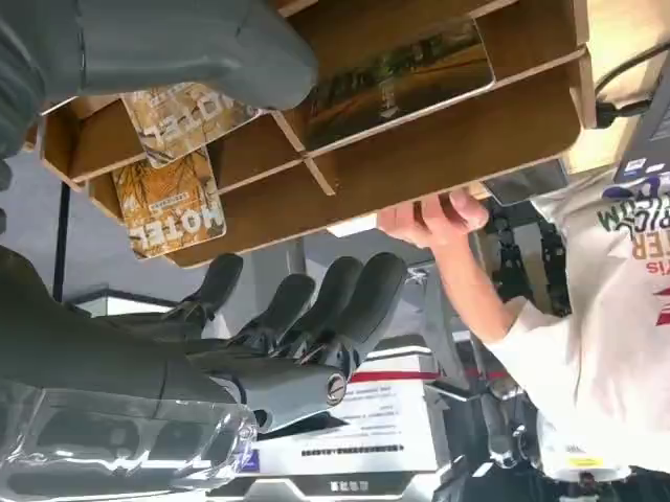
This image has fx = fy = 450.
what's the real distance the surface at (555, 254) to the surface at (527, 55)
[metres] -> Just about 2.102 m.
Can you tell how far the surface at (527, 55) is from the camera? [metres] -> About 0.159 m.
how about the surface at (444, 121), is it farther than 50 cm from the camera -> no
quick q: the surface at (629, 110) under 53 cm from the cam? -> yes
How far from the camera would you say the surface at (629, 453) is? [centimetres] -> It's about 70.1 cm away.
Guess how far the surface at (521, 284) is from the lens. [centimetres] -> About 211.5 cm.
